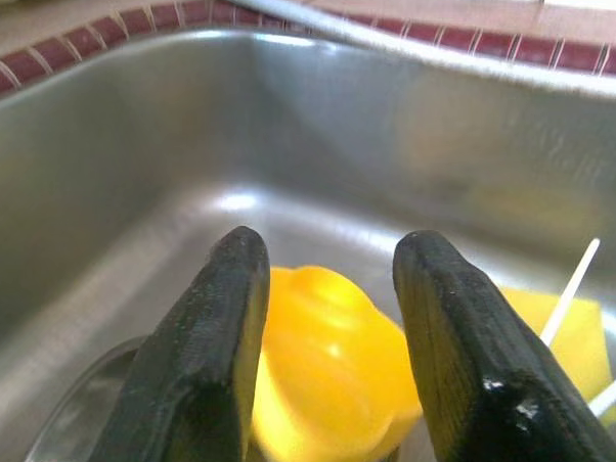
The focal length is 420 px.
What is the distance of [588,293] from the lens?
23.9 cm

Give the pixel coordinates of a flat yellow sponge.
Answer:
(564, 337)

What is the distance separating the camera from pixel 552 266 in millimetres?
250

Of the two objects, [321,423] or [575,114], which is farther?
[575,114]

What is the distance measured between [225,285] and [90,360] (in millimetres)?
237

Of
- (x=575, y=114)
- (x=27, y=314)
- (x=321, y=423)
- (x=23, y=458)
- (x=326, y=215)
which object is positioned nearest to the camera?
(x=321, y=423)

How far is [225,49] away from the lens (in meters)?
0.266

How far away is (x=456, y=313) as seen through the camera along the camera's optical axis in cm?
6.6

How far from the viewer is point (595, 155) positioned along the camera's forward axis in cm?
20.4

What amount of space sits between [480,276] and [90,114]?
0.833 ft

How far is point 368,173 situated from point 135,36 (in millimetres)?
175

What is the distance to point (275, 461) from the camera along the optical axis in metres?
0.142

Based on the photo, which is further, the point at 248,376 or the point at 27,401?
the point at 27,401

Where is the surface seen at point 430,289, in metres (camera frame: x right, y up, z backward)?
(0.022, -0.011, -0.076)

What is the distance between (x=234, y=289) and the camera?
7.0 centimetres

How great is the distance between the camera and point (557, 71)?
0.194 metres

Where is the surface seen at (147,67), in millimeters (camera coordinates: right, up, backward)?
(-104, 106, -263)

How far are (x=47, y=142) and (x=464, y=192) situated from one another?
0.812ft
